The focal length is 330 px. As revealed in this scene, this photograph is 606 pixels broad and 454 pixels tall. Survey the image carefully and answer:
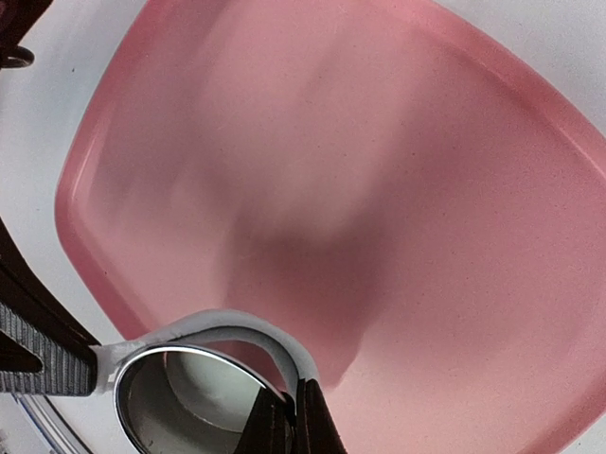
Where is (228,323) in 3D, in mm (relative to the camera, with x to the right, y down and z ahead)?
(-22, 31, 101)

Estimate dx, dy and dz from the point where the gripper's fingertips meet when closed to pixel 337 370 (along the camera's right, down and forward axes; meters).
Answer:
(0.016, 0.012, 0.040)

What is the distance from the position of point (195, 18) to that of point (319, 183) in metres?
0.115

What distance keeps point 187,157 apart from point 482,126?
0.132 metres

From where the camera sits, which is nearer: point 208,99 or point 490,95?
point 490,95

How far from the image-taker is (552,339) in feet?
0.329

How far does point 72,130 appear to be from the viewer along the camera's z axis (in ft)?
0.618

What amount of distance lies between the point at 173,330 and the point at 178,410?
36mm

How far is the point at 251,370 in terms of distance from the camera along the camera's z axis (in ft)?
0.264

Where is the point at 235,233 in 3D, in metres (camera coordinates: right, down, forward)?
(-0.027, 0.002, 0.145)

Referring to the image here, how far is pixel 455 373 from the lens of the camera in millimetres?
116

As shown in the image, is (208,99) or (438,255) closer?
(438,255)

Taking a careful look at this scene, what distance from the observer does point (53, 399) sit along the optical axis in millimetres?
253

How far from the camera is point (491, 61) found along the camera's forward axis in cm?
9.9

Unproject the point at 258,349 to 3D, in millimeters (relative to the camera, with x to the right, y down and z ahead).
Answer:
(-12, 37, 94)

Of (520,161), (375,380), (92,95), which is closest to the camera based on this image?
(520,161)

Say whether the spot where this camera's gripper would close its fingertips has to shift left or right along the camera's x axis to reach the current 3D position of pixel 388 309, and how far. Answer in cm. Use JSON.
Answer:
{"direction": "right", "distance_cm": 3.5}

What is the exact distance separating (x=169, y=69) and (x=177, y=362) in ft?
0.471

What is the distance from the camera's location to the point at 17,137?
0.228 meters

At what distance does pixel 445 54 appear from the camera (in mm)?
107

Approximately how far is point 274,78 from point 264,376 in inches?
4.61

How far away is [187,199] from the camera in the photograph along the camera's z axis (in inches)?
6.04

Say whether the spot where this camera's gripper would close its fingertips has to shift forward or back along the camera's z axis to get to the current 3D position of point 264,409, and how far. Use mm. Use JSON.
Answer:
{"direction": "back", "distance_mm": 20}

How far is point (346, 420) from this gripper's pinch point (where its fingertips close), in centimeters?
6.1

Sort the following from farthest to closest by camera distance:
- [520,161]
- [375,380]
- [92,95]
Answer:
[92,95] → [375,380] → [520,161]

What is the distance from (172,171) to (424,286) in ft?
0.422

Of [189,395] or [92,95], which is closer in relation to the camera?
[189,395]
